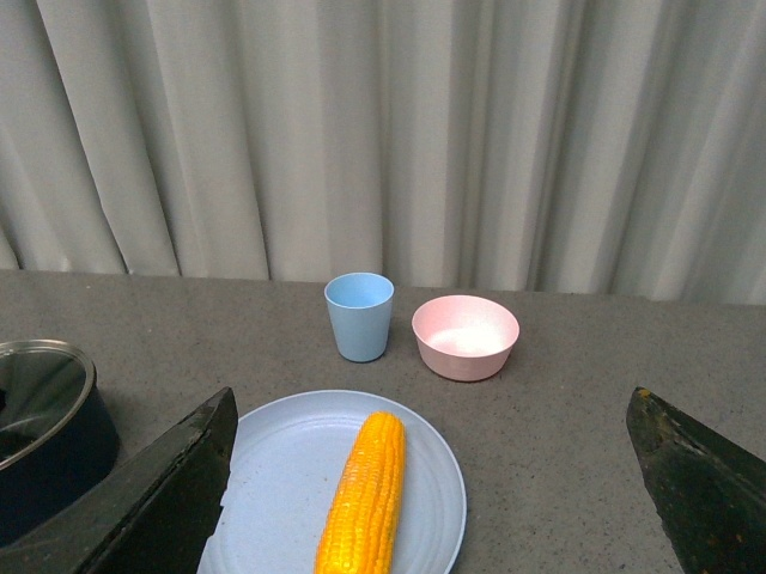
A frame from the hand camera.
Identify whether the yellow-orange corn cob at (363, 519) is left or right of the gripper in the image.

Hmm, left.

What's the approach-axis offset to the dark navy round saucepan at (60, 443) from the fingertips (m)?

The dark navy round saucepan at (60, 443): 0.177 m.

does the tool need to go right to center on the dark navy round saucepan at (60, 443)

no

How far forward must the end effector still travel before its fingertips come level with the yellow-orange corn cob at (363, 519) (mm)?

127 mm ahead.

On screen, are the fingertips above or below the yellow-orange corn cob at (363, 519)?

The fingertips appear above the yellow-orange corn cob at (363, 519) in the picture.

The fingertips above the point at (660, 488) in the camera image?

Yes.

